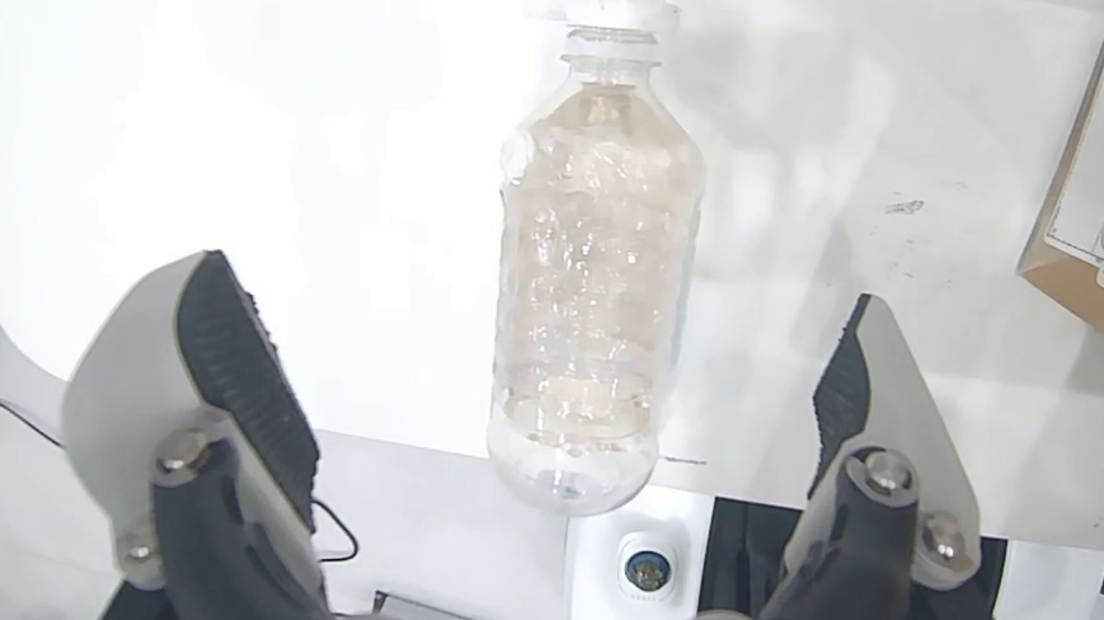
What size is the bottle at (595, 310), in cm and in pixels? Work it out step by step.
True size ≈ 17.2 cm
Edge pixels: (585, 513), (611, 6)
Size in pixels = sqrt((611 - 585)^2 + (513 - 6)^2) = 508 px
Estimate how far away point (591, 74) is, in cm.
18.5
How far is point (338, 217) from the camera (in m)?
0.262
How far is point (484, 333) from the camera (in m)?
0.272
